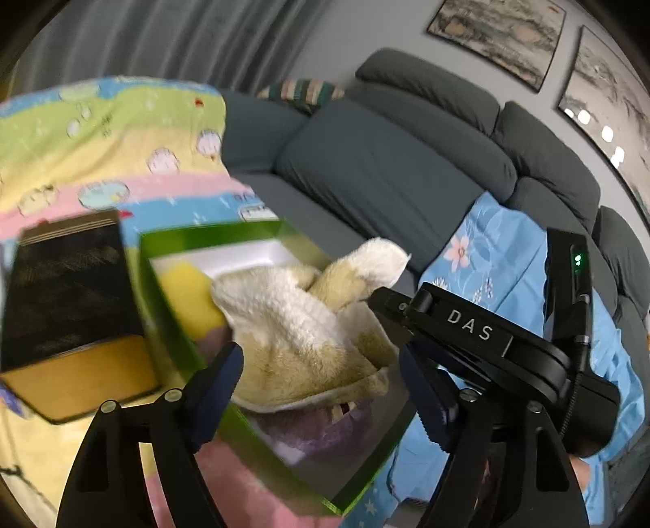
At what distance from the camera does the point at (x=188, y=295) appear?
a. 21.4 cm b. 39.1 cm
a
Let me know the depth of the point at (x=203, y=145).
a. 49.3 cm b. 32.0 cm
a
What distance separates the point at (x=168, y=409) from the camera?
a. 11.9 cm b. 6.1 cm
b
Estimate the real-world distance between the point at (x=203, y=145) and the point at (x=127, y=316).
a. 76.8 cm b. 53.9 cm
b
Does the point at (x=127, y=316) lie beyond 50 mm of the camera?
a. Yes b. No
a
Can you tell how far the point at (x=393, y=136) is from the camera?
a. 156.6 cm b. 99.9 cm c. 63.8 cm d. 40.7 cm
c
